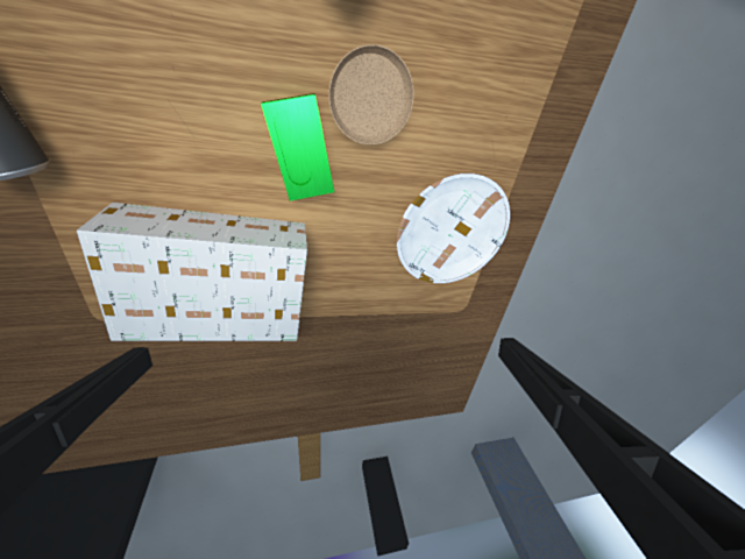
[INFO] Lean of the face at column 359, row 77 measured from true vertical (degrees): 90
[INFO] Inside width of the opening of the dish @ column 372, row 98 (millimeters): 81
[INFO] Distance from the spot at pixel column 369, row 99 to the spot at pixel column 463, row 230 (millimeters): 200
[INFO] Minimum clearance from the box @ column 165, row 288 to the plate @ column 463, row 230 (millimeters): 113
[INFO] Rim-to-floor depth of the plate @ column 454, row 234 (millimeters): 8
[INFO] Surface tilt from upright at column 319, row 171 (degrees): 90
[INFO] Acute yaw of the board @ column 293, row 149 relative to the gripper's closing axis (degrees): 82
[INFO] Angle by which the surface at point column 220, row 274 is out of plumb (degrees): 90
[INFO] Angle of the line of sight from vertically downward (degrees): 36
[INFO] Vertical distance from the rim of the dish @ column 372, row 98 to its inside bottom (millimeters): 10
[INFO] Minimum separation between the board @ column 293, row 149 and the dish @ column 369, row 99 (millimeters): 11
